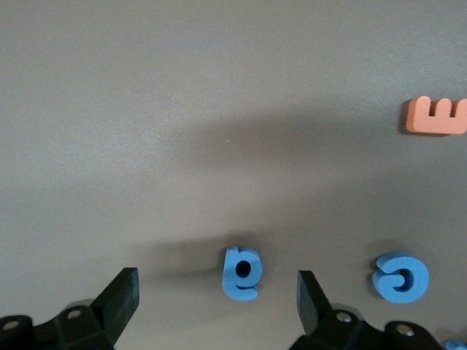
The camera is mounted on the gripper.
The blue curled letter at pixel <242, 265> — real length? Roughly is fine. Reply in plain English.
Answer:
Roughly 0.03 m.
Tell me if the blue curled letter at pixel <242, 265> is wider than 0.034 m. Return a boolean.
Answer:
false
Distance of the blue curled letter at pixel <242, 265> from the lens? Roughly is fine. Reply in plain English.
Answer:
Roughly 0.18 m from the viewpoint.
